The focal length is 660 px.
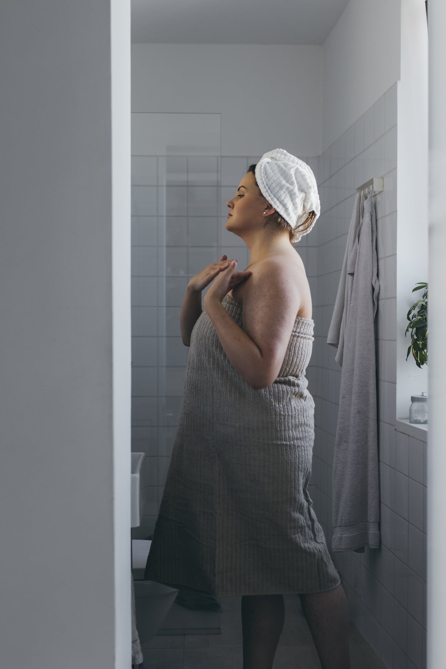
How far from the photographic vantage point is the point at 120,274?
3.31 feet

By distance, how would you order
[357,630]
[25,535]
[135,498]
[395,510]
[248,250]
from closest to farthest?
[25,535]
[135,498]
[395,510]
[357,630]
[248,250]

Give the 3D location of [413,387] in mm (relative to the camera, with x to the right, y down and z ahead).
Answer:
(601, 166, 2063)

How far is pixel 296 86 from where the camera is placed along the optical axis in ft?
10.5

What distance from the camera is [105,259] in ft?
3.04

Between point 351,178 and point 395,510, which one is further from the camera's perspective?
point 351,178

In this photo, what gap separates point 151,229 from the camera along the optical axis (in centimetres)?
226

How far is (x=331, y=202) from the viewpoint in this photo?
3.01 m

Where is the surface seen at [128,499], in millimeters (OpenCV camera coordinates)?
(-158, 277, 1103)

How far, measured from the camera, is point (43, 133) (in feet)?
3.02

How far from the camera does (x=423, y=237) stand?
209 centimetres

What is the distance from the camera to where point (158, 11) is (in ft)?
9.34

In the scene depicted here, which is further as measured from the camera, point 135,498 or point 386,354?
point 386,354

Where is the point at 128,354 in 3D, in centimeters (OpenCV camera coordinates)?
(-16, 3, 111)

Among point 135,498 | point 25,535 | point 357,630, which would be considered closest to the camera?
point 25,535

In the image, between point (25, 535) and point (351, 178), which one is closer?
point (25, 535)

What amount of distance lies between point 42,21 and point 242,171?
2.31 metres

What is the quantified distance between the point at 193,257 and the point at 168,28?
136 cm

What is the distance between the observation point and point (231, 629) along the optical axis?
243cm

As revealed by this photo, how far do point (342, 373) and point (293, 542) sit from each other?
0.87 m

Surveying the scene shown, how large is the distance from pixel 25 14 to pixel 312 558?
4.40 ft

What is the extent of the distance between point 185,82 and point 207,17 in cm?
33

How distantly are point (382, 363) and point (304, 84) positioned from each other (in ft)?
5.46
